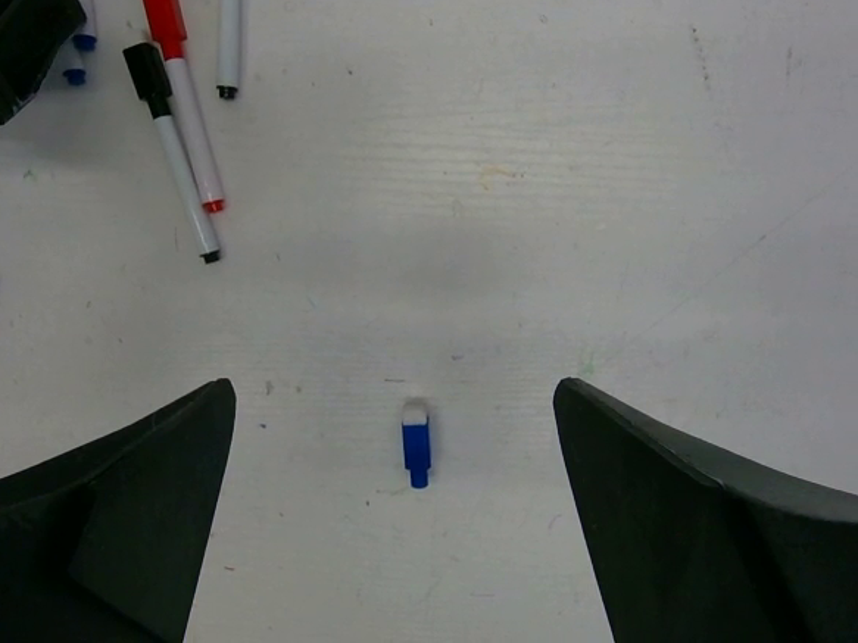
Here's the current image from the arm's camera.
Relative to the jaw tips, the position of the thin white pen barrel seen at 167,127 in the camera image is higher.
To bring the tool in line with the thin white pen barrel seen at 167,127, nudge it left.
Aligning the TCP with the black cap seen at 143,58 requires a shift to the left.
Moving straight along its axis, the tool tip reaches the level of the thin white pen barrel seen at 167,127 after 5.9 inches.
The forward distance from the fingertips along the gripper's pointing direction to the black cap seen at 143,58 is 6.7 inches.
